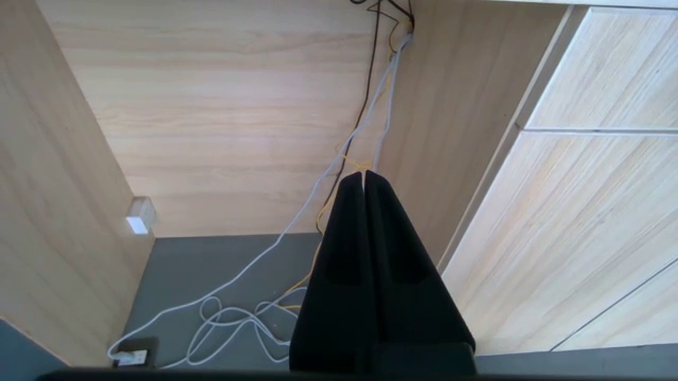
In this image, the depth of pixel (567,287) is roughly 70 centimeters.
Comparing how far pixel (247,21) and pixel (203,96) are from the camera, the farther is pixel (203,96).
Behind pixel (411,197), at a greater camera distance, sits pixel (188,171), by 27 centimeters.
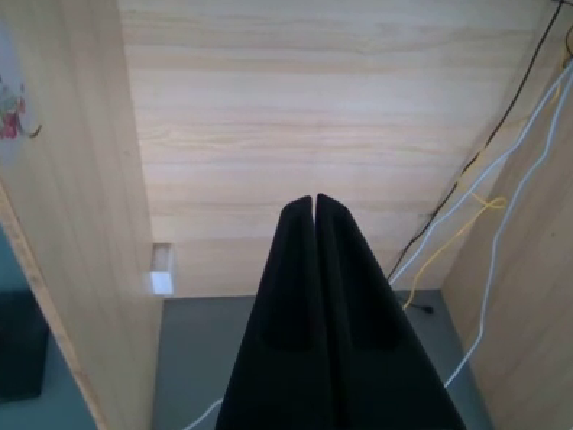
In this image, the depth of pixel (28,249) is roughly 38 centimeters.
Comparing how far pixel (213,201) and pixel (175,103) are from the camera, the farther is pixel (213,201).
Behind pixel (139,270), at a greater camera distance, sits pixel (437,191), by 19 centimeters.
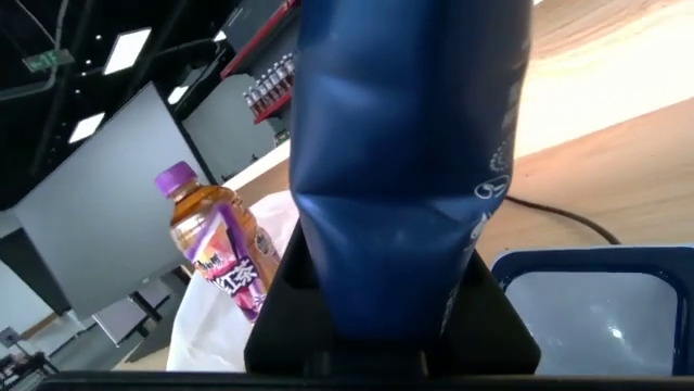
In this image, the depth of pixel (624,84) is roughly 34 centimeters.
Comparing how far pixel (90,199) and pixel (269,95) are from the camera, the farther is pixel (269,95).
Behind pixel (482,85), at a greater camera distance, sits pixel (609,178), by 28 centimeters.
